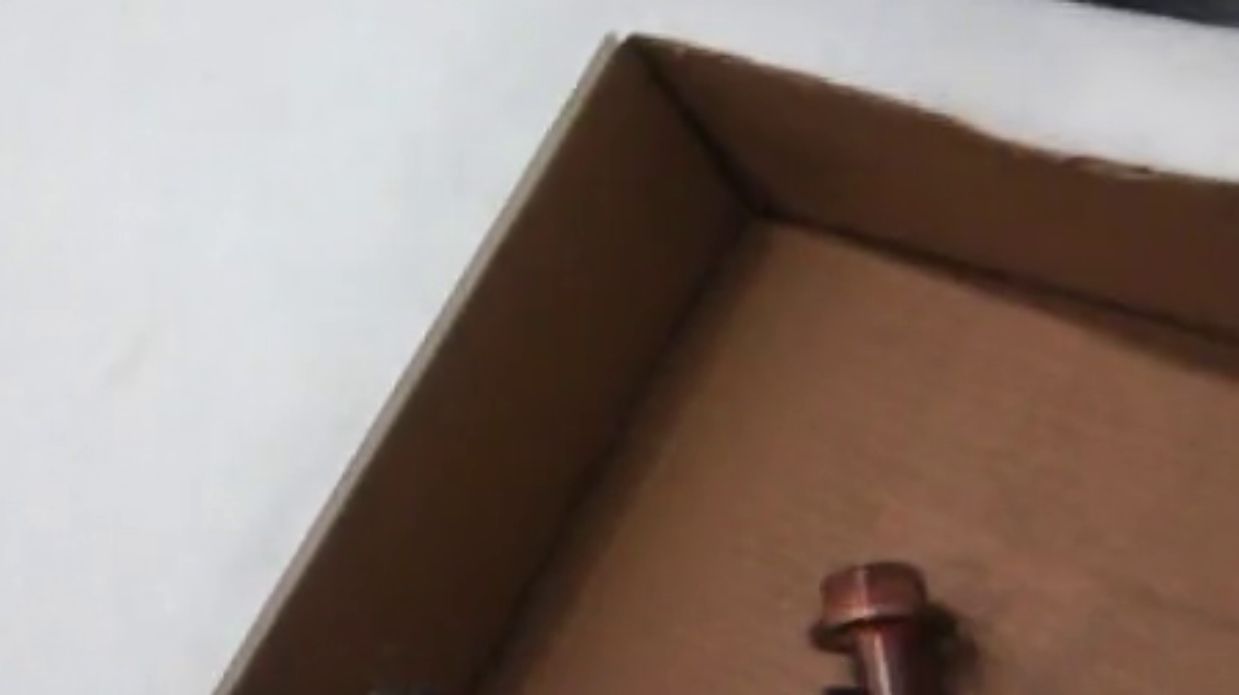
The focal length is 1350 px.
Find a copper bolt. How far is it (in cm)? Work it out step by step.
Position in the image: (870, 602)
Endpoints: (814, 640), (913, 645)
Span in pixels = √((913 − 814)² + (645 − 640)²) = 99 px
Physical span ≈ 1.5 cm
Distance = focal length × physical span / span in pixels = 1350 × 1.5 / 99 = 20.5 cm
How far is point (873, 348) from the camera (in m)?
0.224
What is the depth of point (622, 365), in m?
0.231
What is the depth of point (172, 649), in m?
0.269
